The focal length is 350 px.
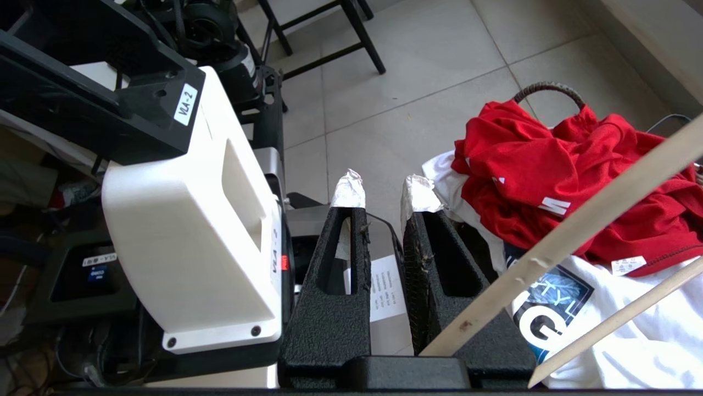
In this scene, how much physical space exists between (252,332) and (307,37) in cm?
158.0

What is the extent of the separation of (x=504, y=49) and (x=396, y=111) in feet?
1.246

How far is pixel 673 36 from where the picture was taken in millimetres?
691

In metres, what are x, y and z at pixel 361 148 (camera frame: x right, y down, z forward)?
(0.025, -0.163, 1.156)

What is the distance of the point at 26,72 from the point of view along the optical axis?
186 millimetres

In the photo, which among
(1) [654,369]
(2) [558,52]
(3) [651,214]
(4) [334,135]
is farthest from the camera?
(4) [334,135]

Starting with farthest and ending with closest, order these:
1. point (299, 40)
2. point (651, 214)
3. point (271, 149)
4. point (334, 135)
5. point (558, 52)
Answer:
point (299, 40) → point (334, 135) → point (558, 52) → point (271, 149) → point (651, 214)

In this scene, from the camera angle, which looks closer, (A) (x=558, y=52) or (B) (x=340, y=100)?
(A) (x=558, y=52)

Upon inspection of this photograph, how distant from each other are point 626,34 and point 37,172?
2.077m

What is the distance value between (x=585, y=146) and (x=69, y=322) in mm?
600

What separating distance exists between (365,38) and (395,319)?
983mm

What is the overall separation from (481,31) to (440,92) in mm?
277

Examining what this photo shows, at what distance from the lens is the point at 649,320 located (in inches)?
13.11

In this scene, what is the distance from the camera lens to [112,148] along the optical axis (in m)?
0.236

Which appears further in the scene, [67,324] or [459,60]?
[459,60]

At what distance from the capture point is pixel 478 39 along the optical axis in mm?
1178

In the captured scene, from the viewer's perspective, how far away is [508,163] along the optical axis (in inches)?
15.60

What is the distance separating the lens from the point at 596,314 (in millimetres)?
363

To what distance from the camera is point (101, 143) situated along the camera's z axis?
0.758ft

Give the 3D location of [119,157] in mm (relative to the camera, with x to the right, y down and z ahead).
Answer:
(-163, -29, 245)

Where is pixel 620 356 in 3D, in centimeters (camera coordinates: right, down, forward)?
(23.9, 14.1, 31.6)

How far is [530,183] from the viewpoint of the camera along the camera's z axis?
0.379 m

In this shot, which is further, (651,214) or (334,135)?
(334,135)
